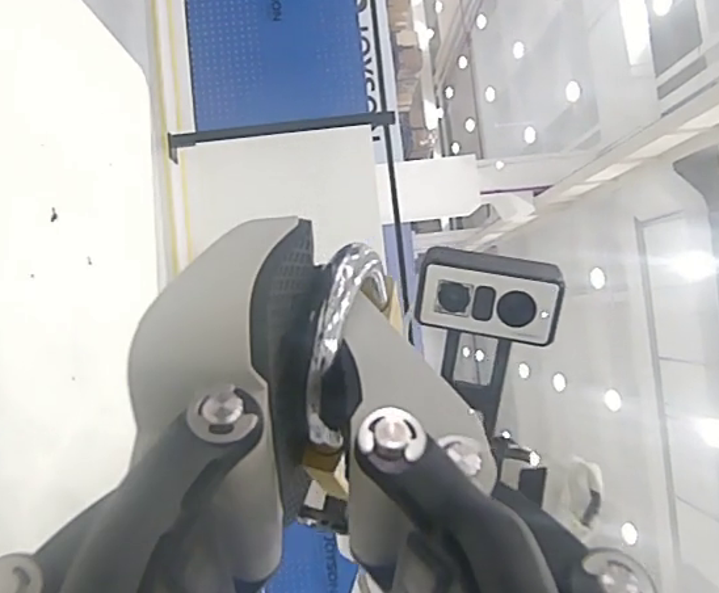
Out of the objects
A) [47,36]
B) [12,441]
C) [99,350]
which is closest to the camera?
[12,441]

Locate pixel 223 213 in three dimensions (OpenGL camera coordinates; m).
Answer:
(-0.723, 0.444, -3.309)

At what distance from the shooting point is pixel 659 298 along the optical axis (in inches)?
192.61

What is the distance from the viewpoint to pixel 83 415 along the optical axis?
0.49m

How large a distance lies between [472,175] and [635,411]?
2447mm

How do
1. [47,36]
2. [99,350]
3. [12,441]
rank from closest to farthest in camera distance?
1. [12,441]
2. [47,36]
3. [99,350]

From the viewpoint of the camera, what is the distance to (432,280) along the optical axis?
0.31 m

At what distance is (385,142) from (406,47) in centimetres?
366.1

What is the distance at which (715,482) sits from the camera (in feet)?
14.62

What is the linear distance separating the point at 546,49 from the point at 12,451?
20.386 ft

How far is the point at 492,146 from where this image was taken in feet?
23.01

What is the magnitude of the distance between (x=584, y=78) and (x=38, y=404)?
5.64 metres

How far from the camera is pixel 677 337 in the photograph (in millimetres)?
4736

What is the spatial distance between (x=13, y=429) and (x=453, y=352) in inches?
10.96

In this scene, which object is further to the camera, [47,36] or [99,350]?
[99,350]

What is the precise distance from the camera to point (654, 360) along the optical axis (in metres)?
5.02

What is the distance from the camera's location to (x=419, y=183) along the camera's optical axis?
5.42 m

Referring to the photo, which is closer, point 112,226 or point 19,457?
point 19,457

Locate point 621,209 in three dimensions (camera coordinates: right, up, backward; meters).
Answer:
(2.165, 0.722, -5.261)

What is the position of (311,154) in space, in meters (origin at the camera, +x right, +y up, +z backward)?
(-0.251, 0.748, -3.276)

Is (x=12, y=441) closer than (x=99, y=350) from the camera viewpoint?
Yes

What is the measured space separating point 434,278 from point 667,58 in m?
4.94

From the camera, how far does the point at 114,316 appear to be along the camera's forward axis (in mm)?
576
